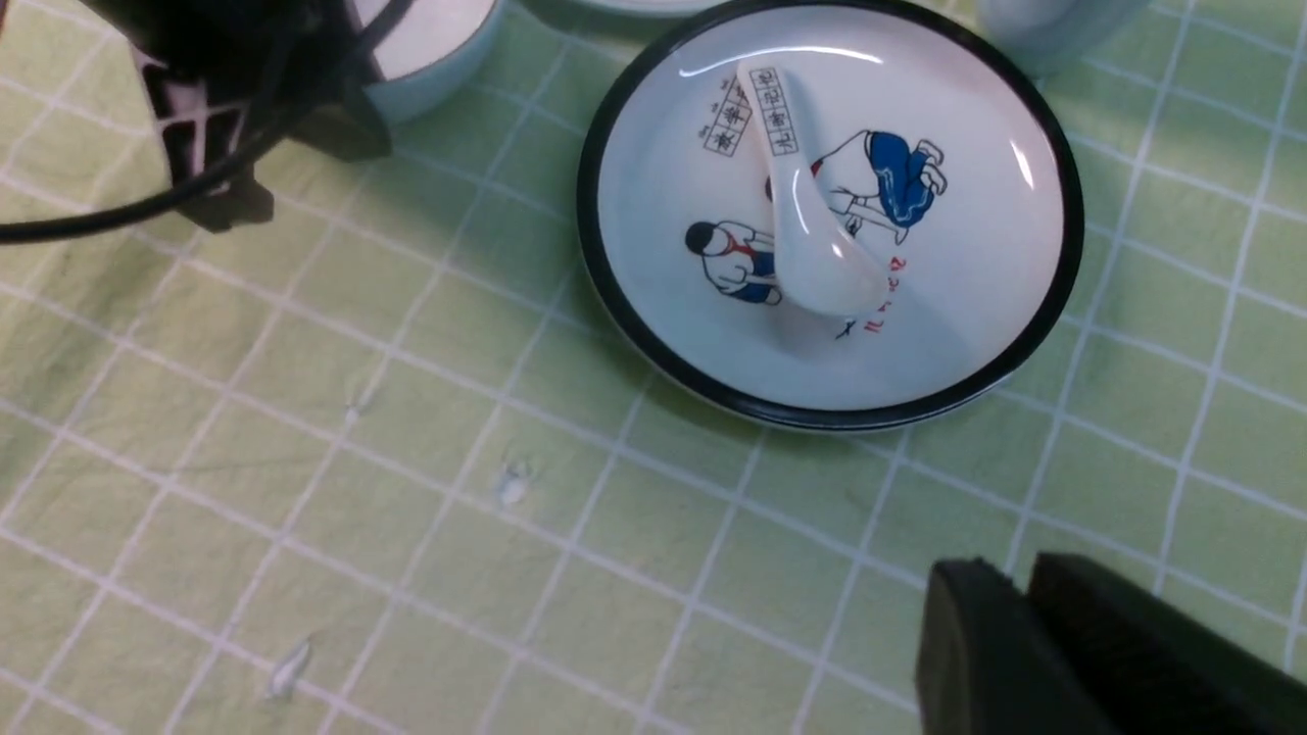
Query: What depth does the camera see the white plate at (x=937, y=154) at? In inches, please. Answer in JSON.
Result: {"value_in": 14.7}
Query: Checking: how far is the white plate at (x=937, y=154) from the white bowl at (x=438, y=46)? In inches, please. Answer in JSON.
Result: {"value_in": 8.1}
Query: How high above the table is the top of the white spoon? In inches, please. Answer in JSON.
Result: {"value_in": 1.1}
